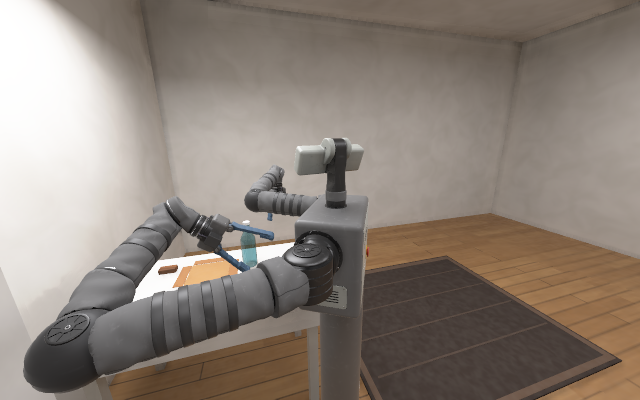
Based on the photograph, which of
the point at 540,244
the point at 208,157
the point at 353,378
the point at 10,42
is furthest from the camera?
the point at 540,244

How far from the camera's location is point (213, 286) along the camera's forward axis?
394mm

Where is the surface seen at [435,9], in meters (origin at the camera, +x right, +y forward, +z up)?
(1.411, 2.817, 2.328)

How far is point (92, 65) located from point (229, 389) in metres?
2.326

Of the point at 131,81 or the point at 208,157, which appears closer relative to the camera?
the point at 131,81

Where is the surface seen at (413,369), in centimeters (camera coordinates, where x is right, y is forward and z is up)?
(61.9, 152.7, -112.3)

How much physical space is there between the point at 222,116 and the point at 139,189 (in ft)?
4.338

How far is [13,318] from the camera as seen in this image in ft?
1.454

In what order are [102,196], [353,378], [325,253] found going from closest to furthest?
[325,253] → [353,378] → [102,196]

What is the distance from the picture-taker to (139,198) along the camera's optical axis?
205.2cm

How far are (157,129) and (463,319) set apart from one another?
3.580m

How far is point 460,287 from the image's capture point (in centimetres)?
234.6

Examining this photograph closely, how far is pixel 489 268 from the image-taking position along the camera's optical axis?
2703 mm

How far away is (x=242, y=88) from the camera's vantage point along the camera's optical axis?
2.878m

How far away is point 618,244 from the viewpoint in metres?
3.016

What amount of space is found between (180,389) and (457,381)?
173.6 cm

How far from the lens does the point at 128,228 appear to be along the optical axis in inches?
72.33

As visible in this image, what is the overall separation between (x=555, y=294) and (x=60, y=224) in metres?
3.885

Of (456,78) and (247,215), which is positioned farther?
(456,78)

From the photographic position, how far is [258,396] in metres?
1.394

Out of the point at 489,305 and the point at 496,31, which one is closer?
the point at 489,305

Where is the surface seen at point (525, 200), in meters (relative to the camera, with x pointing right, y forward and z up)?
(3.579, 4.015, -0.009)

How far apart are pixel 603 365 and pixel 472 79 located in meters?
3.837
